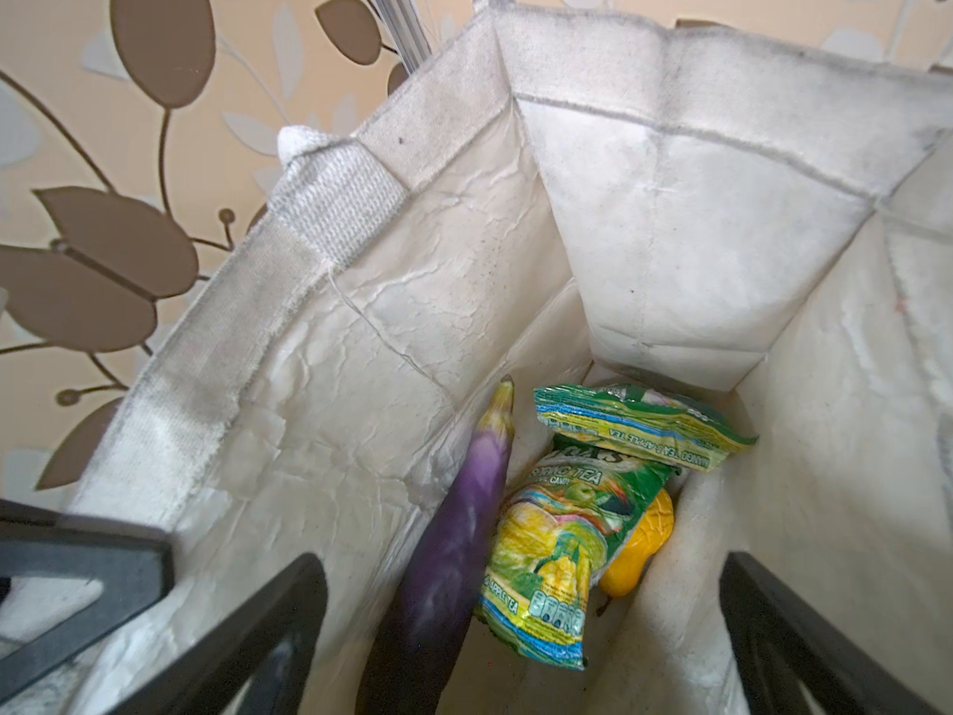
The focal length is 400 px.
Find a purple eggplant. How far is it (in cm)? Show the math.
Pixel: (461, 519)
Edge pixels: (419, 542), (485, 564)
Apparent size = √((485 − 419)² + (564 − 542)²) = 70 px
Physical size ≈ 4.4 cm
Distance = focal length × physical size ÷ apparent size = 400 × 4.4 ÷ 70 = 25.1 cm
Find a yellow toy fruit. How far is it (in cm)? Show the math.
Pixel: (645, 545)
Edge pixels: (609, 596), (672, 502)
Apparent size = √((672 − 609)² + (596 − 502)²) = 113 px
Physical size ≈ 8.2 cm
Distance = focal length × physical size ÷ apparent size = 400 × 8.2 ÷ 113 = 29.0 cm
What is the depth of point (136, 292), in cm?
42.8
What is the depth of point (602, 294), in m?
0.239
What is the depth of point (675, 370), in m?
0.271
